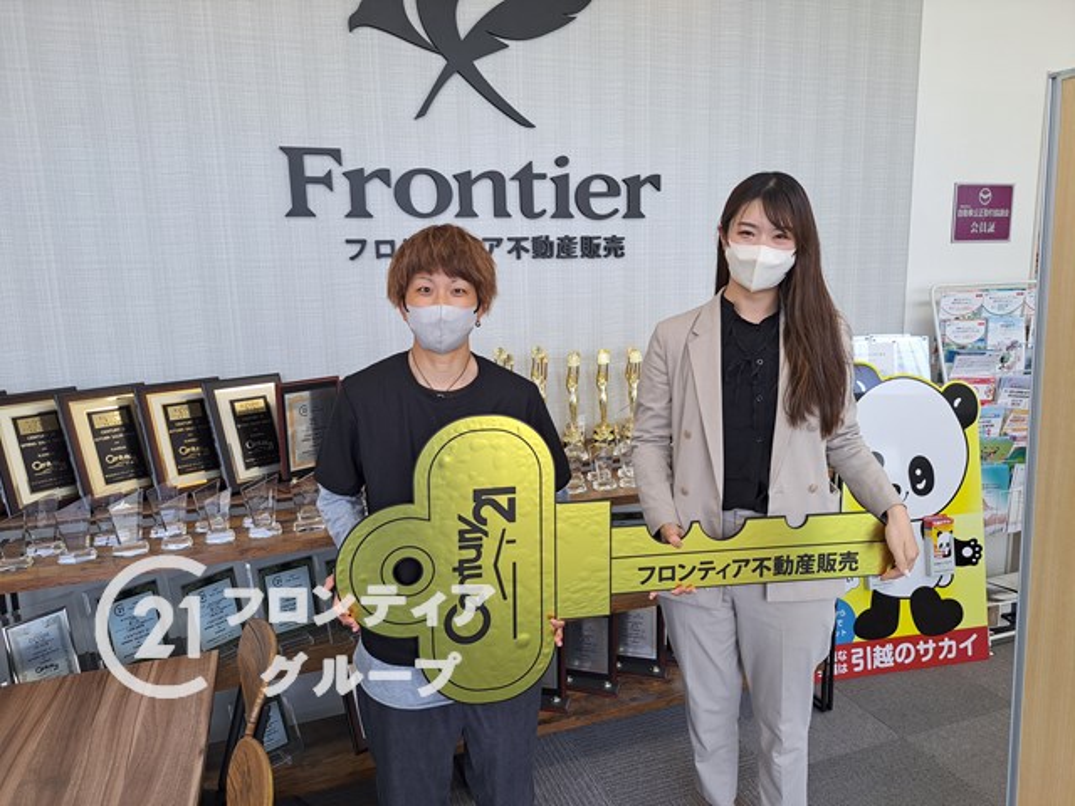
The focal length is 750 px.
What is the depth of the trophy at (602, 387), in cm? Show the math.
Edge pixels: (604, 349), (603, 444)
Actual span ≈ 34.1 cm
Span in pixels = √((604 − 603)² + (444 − 349)²) = 95 px
Depth = focal length × actual span / span in pixels = 750 × 34.1 / 95 = 269.2 cm
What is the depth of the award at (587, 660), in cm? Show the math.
Edge pixels: (591, 618), (592, 693)
Actual span ≈ 24.0 cm
Span in pixels = √((592 − 591)² + (693 − 618)²) = 75 px
Depth = focal length × actual span / span in pixels = 750 × 24.0 / 75 = 240.0 cm
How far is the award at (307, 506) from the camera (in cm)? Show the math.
Edge pixels: (304, 476), (309, 532)
Actual span ≈ 14.9 cm
Span in pixels = √((309 − 304)² + (532 − 476)²) = 56 px
Depth = focal length × actual span / span in pixels = 750 × 14.9 / 56 = 199.6 cm
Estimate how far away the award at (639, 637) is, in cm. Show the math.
Edge pixels: (641, 608), (642, 675)
Actual span ≈ 25.2 cm
Span in pixels = √((642 − 641)² + (675 − 608)²) = 67 px
Depth = focal length × actual span / span in pixels = 750 × 25.2 / 67 = 282.1 cm
